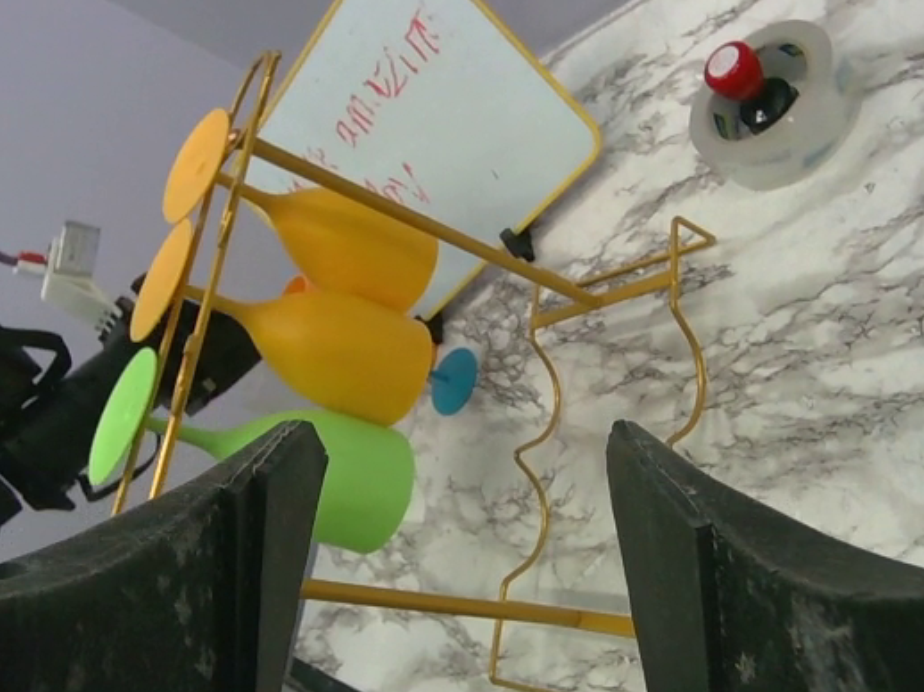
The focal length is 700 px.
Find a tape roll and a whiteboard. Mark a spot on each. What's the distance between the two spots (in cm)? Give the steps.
Tape roll: pixel (796, 52), depth ≈ 48.5 cm
Whiteboard: pixel (412, 93), depth ≈ 67.0 cm
Offset in the image plane ≈ 29.0 cm
Depth offset = 67.0 - 48.5 = 18.5 cm
Total distance = √(offset in the image plane² + depth offset²) = √(29.0² + 18.5²) = 34.4 cm
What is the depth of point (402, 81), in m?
0.668
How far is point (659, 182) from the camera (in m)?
0.599
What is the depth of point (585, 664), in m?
0.499
